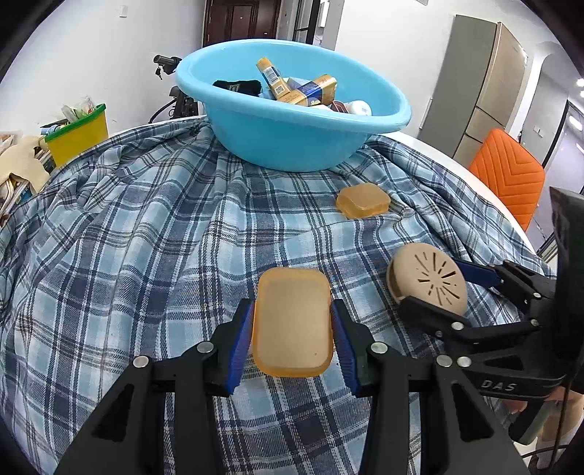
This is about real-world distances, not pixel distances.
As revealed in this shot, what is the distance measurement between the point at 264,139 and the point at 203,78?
145 millimetres

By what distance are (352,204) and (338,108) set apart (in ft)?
0.524

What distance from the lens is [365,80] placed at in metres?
0.279

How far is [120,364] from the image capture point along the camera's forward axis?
0.312ft

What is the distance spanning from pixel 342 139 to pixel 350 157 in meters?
0.106

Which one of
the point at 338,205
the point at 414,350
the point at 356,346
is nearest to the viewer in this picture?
the point at 356,346

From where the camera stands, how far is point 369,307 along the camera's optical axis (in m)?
0.164

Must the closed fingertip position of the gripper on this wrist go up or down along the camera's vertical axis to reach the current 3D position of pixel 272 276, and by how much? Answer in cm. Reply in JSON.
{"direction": "up", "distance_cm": 1.9}

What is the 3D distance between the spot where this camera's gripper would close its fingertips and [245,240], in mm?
79

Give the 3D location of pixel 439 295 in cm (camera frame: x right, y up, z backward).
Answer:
(11.4, -3.7, -14.3)

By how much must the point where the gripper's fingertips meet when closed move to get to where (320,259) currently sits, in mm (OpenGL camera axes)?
(24, 25, -54)

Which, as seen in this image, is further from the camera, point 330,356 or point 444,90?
point 444,90

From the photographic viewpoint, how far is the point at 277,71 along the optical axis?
0.235m

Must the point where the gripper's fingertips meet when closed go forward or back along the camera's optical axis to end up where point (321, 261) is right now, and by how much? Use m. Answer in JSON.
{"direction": "forward", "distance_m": 0.054}

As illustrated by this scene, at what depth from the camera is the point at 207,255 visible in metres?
0.154

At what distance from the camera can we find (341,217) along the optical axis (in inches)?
8.97

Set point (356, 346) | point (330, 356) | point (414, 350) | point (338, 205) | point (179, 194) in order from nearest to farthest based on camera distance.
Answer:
point (356, 346) < point (330, 356) < point (414, 350) < point (179, 194) < point (338, 205)

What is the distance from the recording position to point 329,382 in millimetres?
124

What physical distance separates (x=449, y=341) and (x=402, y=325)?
0.196 ft

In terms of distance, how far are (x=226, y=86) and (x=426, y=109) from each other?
6.465 feet

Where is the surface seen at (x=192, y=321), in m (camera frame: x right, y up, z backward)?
(-0.066, -0.049, -0.133)

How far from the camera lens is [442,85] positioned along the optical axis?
1.139 m

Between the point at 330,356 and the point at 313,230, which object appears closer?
the point at 330,356

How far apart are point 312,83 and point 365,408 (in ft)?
1.080

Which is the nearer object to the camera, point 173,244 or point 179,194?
point 173,244

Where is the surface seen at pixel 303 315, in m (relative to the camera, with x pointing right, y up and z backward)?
(0.006, -0.035, -0.110)

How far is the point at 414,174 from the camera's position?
28.0 centimetres
